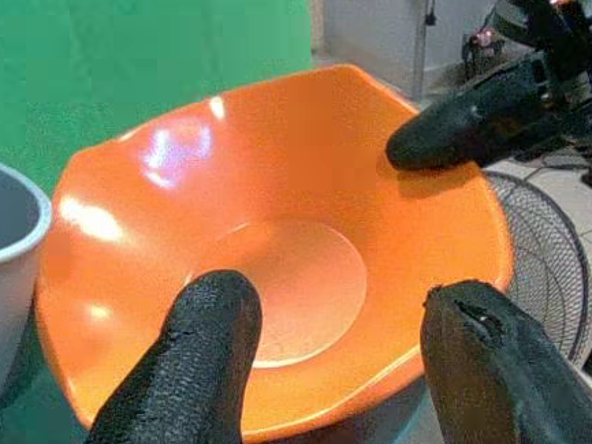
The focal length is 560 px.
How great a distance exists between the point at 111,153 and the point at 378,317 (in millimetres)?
166

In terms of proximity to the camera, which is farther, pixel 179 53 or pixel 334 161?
pixel 179 53

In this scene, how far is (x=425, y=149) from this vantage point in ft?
0.814

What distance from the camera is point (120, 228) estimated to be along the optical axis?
0.285 m

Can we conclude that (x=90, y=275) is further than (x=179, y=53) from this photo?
No

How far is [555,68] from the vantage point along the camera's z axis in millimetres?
203

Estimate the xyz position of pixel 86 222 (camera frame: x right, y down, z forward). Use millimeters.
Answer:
(-105, 0, 275)

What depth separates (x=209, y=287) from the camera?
86 millimetres

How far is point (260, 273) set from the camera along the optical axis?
287 millimetres

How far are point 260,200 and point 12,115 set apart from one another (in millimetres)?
171

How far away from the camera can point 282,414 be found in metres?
0.172

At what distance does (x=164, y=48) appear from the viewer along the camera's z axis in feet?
1.241

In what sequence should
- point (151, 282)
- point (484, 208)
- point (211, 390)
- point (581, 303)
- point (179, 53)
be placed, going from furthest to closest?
1. point (581, 303)
2. point (179, 53)
3. point (151, 282)
4. point (484, 208)
5. point (211, 390)

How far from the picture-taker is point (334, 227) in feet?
0.960

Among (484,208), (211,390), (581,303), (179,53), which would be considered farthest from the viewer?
(581,303)

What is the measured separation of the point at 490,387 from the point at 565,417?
0.010 metres

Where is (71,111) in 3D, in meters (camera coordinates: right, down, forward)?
(-0.148, -0.072, 0.367)

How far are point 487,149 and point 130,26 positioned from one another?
0.802 ft

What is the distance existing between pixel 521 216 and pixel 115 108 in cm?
59.0

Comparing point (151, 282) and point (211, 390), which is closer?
point (211, 390)

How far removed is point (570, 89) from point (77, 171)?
22.7 cm

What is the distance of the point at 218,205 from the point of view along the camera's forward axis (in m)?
0.313

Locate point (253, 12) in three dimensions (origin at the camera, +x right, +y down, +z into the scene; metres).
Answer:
(-0.030, -0.147, 0.398)
